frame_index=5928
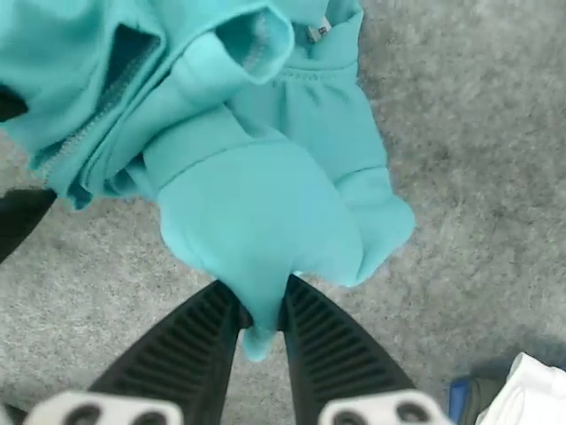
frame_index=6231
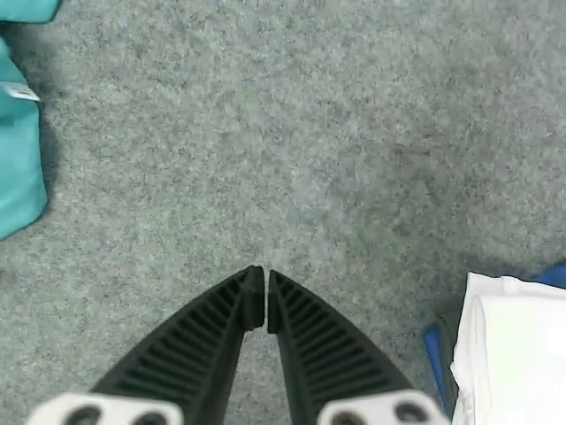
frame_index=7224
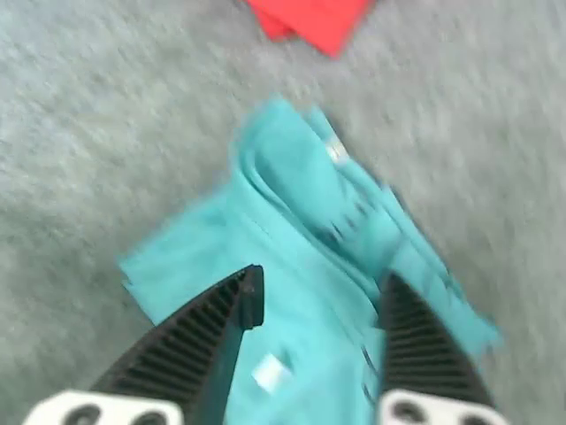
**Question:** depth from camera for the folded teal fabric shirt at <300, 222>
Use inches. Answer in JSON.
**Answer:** {"estimate_in": 8}

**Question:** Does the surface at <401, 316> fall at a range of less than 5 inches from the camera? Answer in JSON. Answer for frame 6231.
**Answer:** {"estimate": false}

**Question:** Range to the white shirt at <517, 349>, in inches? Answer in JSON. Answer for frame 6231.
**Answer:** {"estimate_in": 9}

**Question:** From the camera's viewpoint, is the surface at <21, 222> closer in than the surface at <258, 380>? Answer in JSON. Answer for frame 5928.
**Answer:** {"estimate": true}

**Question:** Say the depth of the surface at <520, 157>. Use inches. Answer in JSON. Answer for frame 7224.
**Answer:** {"estimate_in": 9}

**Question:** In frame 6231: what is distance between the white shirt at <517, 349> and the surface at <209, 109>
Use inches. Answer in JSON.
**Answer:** {"estimate_in": 9}

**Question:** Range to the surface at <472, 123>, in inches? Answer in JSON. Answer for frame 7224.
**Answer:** {"estimate_in": 9}

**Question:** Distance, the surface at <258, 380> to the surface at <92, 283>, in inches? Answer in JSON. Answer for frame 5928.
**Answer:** {"estimate_in": 5}

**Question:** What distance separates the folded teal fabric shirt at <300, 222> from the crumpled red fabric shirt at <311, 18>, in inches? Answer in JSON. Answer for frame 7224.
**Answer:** {"estimate_in": 4}

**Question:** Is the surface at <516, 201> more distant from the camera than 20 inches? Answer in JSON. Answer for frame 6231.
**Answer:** {"estimate": false}

